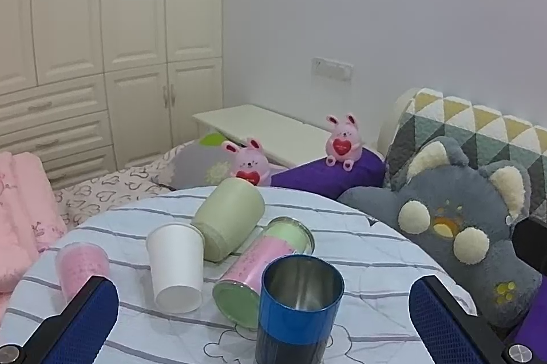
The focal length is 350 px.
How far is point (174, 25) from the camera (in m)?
1.953
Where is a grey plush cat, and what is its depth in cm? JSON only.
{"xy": [461, 212], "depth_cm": 79.4}
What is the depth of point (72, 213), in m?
1.297
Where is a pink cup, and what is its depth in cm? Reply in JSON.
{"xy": [79, 261], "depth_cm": 34.9}
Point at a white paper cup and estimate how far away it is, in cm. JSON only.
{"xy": [175, 246], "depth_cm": 38.0}
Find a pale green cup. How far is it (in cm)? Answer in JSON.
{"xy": [229, 215], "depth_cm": 44.8}
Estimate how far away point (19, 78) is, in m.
1.501
